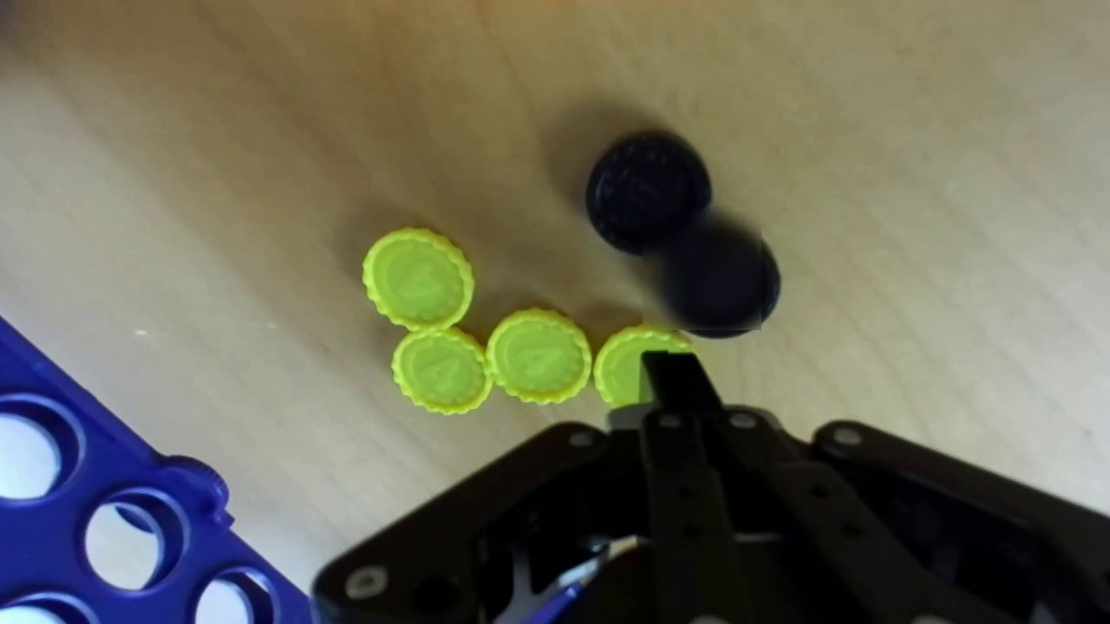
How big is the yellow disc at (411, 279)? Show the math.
Real size ≈ 3.2 cm
Edges: (363, 279), (473, 279)
Size in pixels = 473 - 363 = 110 px
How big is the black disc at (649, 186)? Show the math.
Real size ≈ 3.1 cm
Edges: (595, 229), (694, 152)
Size in pixels = sqrt((694 - 595)^2 + (229 - 152)^2) = 125 px
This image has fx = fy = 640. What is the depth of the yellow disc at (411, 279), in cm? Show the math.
Depth = focal length * real size / size in pixels = 640 * 3.2 / 110 = 18.6 cm
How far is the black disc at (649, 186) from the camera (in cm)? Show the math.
Depth = focal length * real size / size in pixels = 640 * 3.1 / 125 = 15.9 cm
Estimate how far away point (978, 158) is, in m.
0.147
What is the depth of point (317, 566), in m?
0.267
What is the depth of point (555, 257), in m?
0.177
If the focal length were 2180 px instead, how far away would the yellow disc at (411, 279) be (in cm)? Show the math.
Depth = focal length * real size / size in pixels = 2180 * 3.2 / 110 = 63.4 cm
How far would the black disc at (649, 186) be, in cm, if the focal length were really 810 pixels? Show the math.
Depth = focal length * real size / size in pixels = 810 * 3.1 / 125 = 20.1 cm
